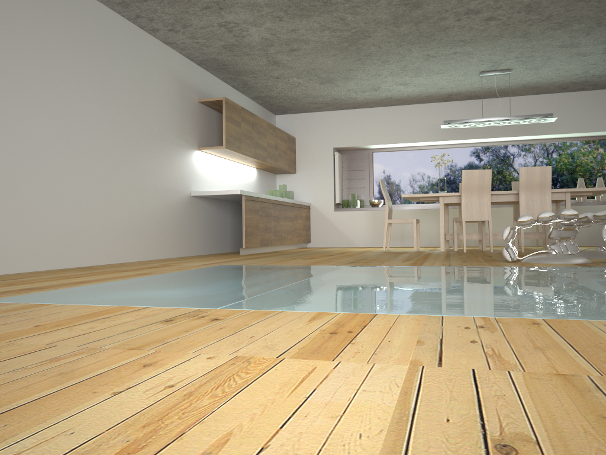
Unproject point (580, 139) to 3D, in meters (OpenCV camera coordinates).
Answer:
(4.58, -1.19, 8.67)

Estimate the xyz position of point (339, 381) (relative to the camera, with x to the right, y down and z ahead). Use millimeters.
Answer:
(68, 313, 967)

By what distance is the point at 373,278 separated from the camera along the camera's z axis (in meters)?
3.09

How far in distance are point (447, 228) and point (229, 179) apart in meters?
3.28

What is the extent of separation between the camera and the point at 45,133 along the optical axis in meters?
4.21

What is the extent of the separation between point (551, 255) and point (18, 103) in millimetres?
4358

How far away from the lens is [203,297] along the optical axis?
2.28 metres

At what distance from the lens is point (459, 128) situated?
28.9 feet

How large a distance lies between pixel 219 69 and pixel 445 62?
117 inches

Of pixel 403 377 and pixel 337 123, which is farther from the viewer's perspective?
pixel 337 123

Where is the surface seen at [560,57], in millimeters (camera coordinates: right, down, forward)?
(3271, -1960, 6657)

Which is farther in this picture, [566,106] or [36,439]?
[566,106]

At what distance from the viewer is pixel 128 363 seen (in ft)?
3.69

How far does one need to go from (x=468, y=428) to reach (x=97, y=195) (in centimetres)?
461

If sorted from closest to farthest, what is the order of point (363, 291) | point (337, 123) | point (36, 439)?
point (36, 439) → point (363, 291) → point (337, 123)

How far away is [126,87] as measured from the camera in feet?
17.3

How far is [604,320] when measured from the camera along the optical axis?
157 centimetres

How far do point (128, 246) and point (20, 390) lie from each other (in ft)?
14.7

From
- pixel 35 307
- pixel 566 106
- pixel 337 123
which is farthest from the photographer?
pixel 337 123

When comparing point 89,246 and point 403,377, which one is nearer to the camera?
point 403,377

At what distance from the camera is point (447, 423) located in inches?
29.6

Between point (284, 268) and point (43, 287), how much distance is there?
1.73 metres

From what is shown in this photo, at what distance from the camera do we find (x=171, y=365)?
1.11m
